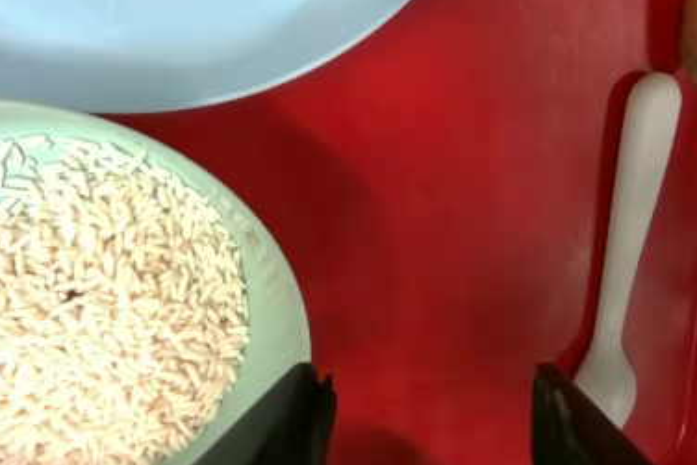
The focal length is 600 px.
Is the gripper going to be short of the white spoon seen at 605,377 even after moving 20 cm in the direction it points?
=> no
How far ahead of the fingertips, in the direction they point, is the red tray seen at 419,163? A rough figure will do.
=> 10 cm
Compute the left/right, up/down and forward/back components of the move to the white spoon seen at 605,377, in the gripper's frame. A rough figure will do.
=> 7 cm right, 10 cm down, 11 cm forward
